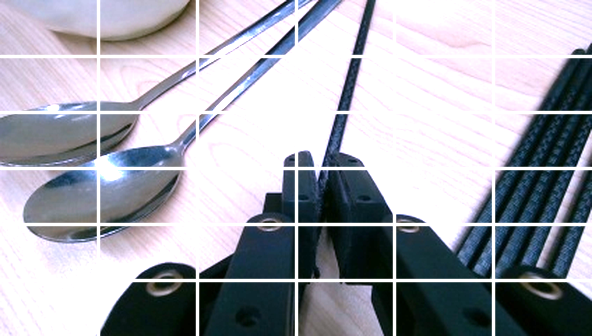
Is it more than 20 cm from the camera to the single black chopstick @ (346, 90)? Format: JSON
{"estimate": false}

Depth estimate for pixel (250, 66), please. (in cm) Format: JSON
{"estimate_cm": 14.4}

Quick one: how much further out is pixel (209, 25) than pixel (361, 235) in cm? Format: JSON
{"estimate_cm": 8.3}

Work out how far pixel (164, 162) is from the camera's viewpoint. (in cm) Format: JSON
{"estimate_cm": 11.3}

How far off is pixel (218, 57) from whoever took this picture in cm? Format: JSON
{"estimate_cm": 14.6}

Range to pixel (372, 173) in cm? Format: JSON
{"estimate_cm": 11.7}

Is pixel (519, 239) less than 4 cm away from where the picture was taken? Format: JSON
{"estimate": false}

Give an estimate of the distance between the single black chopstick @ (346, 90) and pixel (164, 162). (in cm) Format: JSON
{"estimate_cm": 8.2}

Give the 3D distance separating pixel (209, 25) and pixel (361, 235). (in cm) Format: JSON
{"estimate_cm": 13.7}

